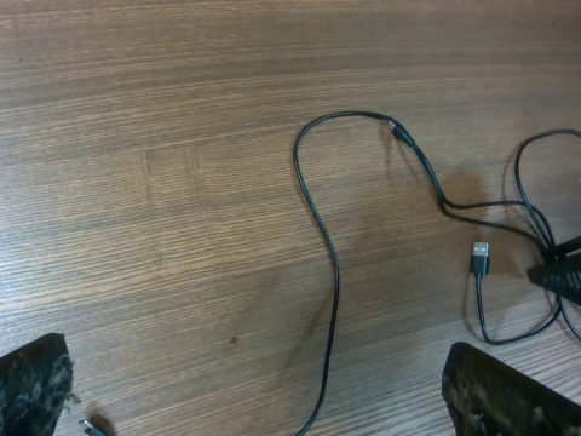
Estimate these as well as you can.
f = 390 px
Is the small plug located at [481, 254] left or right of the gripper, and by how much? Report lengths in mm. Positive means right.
+201
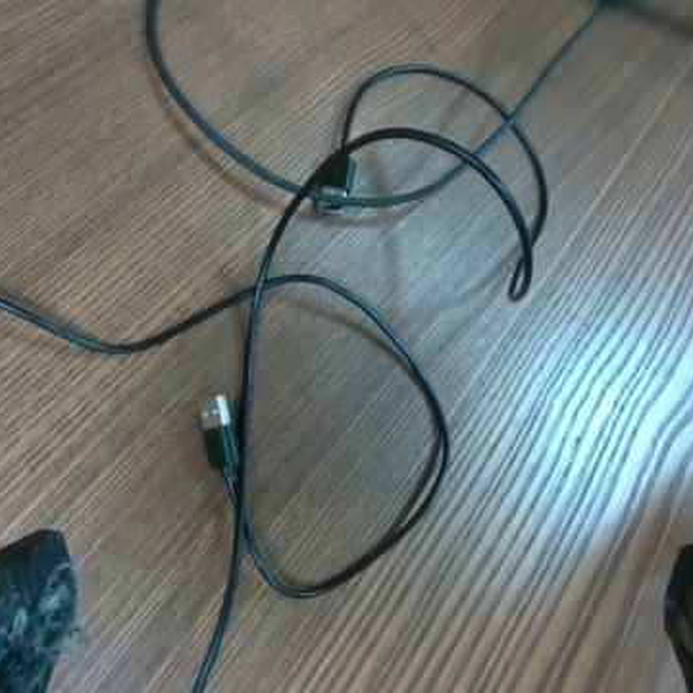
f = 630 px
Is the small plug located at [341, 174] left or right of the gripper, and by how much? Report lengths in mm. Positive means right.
-18
